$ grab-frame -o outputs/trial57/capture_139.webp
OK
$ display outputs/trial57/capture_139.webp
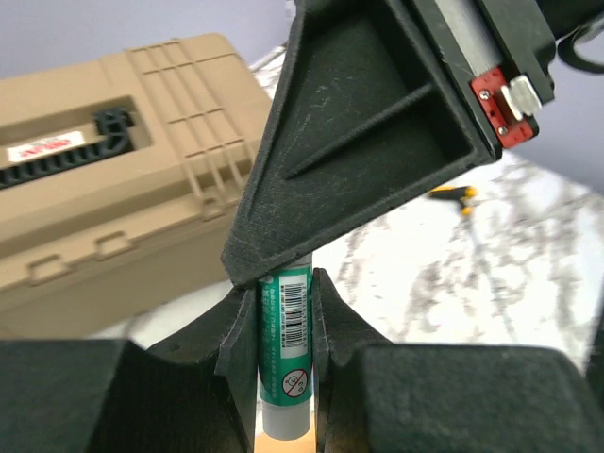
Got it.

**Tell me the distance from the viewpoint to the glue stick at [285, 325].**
9 cm

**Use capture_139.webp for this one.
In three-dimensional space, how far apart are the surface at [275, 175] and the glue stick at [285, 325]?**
5 cm

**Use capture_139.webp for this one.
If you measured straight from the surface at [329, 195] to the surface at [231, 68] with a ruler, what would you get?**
33 cm

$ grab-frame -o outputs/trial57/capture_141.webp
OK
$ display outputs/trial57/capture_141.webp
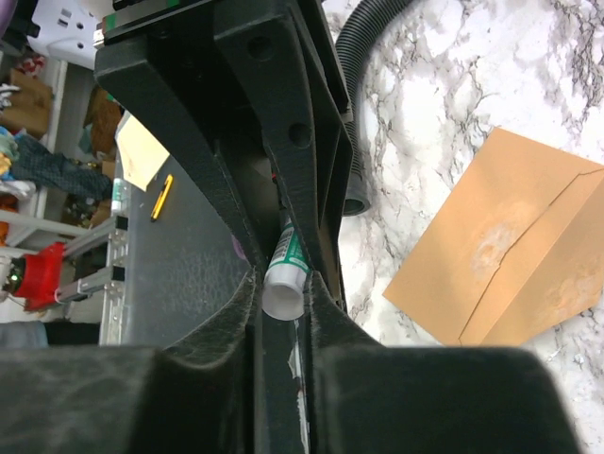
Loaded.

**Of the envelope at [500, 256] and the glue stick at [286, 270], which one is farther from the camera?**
The envelope

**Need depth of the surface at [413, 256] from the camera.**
41 cm

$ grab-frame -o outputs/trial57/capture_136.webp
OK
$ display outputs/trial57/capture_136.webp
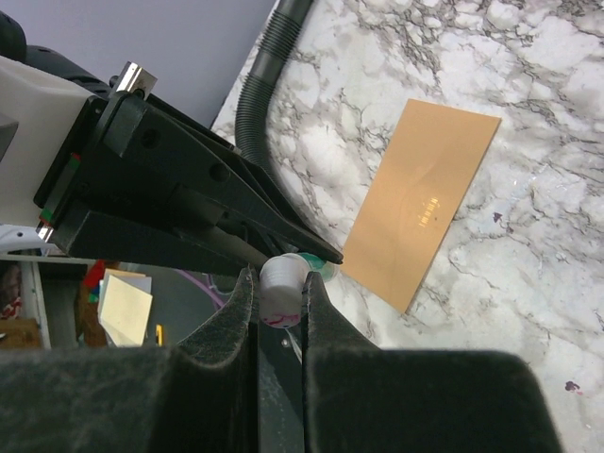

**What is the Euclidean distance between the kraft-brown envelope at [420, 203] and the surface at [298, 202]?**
19 cm

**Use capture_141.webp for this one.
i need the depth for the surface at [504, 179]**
37 cm

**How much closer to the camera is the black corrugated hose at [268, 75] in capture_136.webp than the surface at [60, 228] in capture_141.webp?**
126 cm

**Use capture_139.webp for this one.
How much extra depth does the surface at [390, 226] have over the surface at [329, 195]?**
44 cm

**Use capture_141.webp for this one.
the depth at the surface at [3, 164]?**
168 cm

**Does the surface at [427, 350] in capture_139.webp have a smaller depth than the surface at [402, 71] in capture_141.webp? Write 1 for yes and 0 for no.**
1

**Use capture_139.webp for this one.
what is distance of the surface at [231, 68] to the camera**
39 cm

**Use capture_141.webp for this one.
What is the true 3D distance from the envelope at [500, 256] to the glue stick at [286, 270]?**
29 cm

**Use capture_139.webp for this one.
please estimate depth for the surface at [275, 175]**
12 cm

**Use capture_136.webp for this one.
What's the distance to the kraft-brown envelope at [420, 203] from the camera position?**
40 cm

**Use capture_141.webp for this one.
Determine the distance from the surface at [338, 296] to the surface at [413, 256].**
26 cm

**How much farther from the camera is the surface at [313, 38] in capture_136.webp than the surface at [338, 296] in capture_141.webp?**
37 cm

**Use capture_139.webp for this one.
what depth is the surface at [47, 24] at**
45 cm

